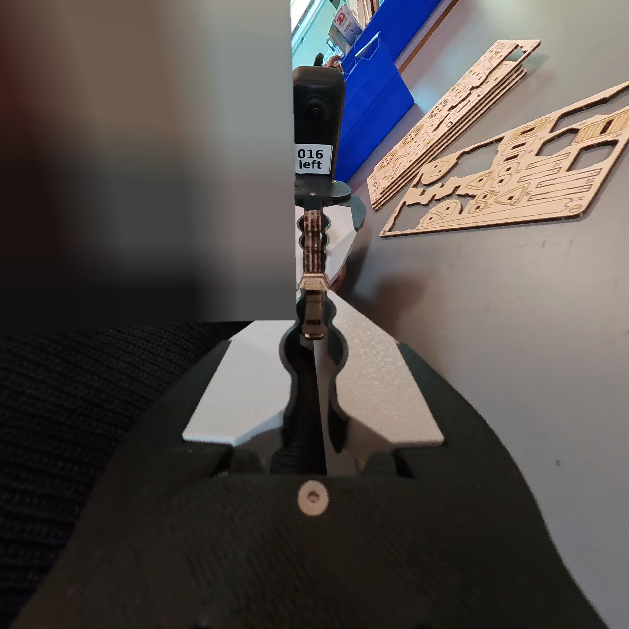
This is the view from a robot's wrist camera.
camera-to-grey table @ (479, 305) distance (inches):
6
pixel (419, 10) z-depth (inches):
26
pixel (357, 407) distance to camera (inches):
3
